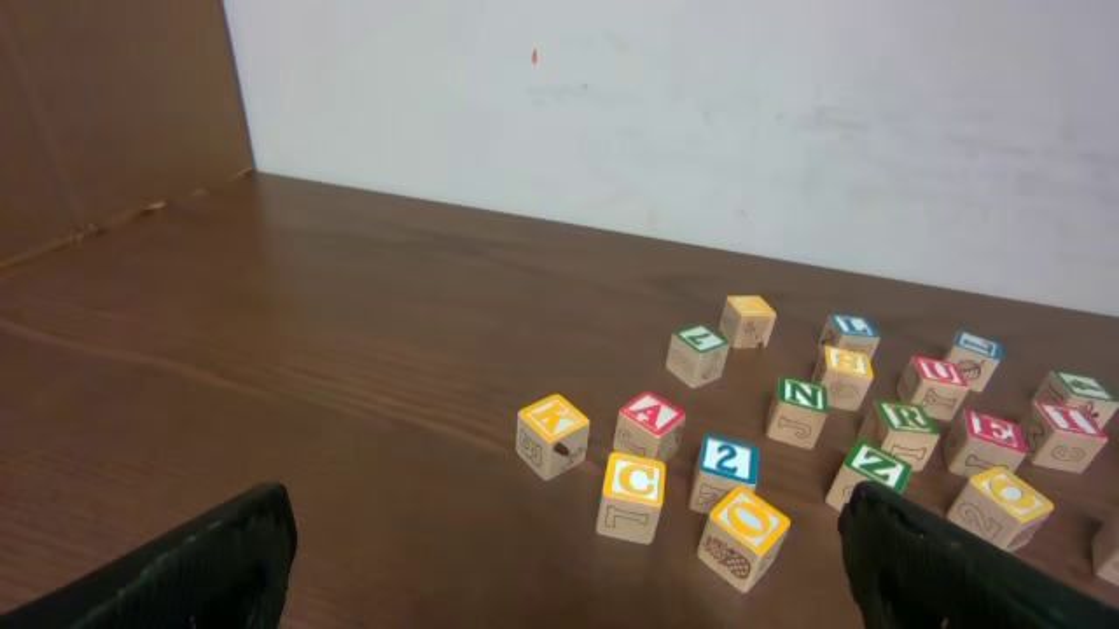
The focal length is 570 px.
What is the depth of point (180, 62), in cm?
58.5
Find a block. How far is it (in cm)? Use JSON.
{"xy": [747, 525], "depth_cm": 26.5}
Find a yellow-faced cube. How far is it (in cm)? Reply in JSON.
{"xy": [747, 322], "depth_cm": 43.3}
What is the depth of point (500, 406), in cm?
36.7
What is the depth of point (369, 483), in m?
0.305
